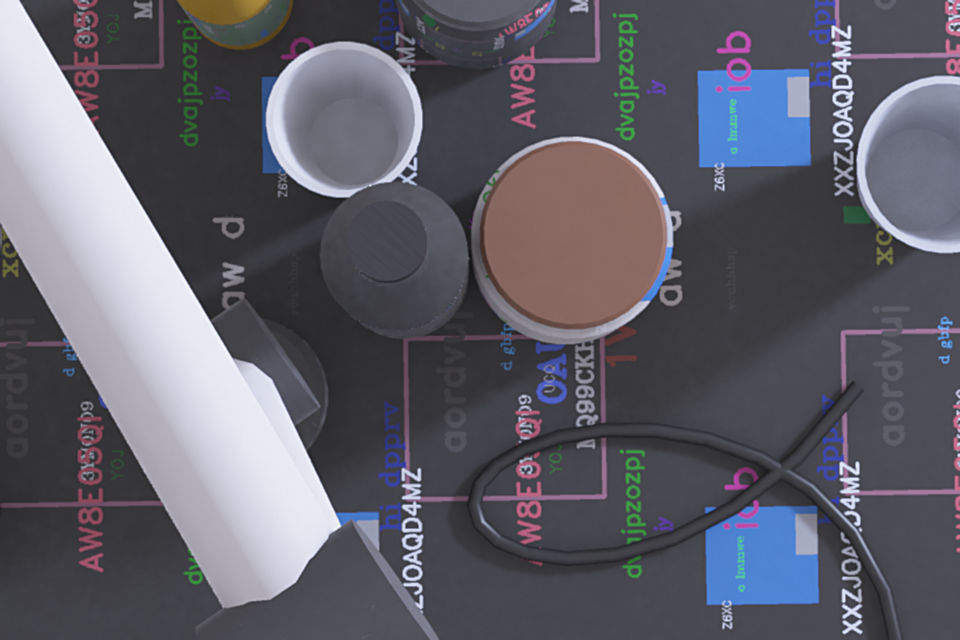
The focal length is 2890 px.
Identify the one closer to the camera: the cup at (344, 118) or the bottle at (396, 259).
Looking at the cup at (344, 118) and the bottle at (396, 259), what sits nearer the lens is the bottle.
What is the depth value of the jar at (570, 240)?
Relative to the camera, the jar at (570, 240) sits at a depth of 1.19 meters.
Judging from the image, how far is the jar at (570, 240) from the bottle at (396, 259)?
Measured in 3D, the distance from the jar at (570, 240) to the bottle at (396, 259) is 0.13 meters.
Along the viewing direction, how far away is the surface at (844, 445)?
The z-distance from the camera to the surface at (844, 445) is 1.31 meters.
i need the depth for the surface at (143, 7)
The depth of the surface at (143, 7) is 1.31 meters.
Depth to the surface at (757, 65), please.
The camera depth at the surface at (757, 65) is 1.31 meters.
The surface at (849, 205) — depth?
Along the camera's viewing axis, the surface at (849, 205) is 1.31 meters out.
